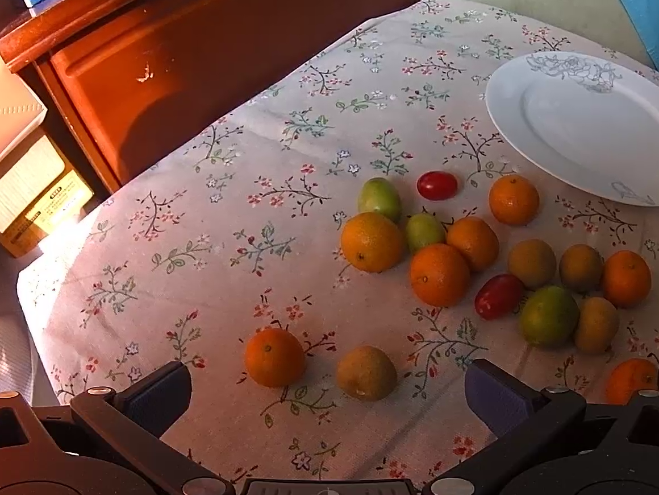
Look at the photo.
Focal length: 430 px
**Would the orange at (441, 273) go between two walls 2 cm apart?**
No

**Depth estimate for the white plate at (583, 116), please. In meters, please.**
0.296

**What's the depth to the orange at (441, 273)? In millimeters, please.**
211

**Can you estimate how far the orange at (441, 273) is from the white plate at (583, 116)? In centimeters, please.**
21.9

